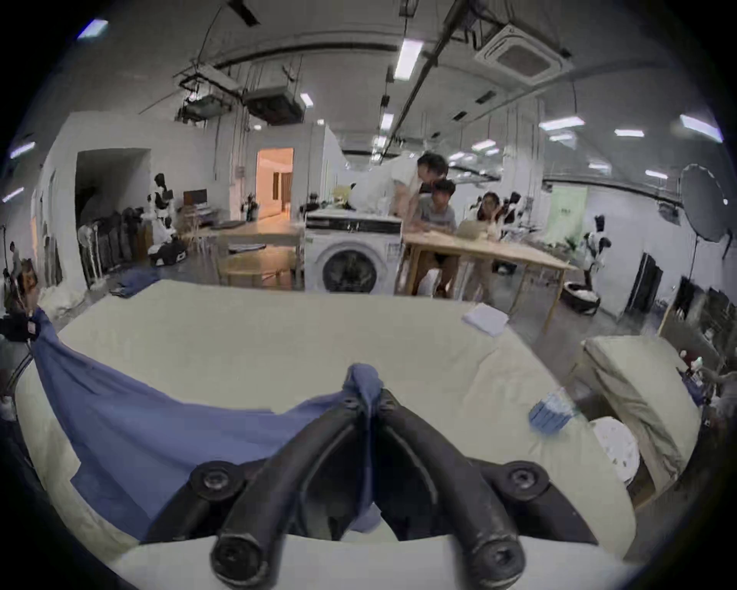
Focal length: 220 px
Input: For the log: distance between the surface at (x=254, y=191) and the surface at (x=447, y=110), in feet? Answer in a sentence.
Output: The Euclidean distance from the surface at (x=254, y=191) to the surface at (x=447, y=110) measures 24.9 feet.
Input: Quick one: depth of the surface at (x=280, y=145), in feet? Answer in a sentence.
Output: The surface at (x=280, y=145) has a depth from the camera of 15.9 feet.
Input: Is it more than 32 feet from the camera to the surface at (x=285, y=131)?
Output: Nope
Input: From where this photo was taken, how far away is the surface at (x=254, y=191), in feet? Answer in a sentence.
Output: The scene depth at the surface at (x=254, y=191) is 17.5 feet.
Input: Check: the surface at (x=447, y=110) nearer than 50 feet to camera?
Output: Yep
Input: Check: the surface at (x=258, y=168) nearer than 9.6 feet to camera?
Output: Nope
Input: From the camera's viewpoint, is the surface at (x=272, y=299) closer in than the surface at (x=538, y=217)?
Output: Yep
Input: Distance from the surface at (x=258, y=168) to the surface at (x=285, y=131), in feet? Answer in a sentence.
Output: The 3D distance between the surface at (x=285, y=131) and the surface at (x=258, y=168) comes to 4.4 feet.
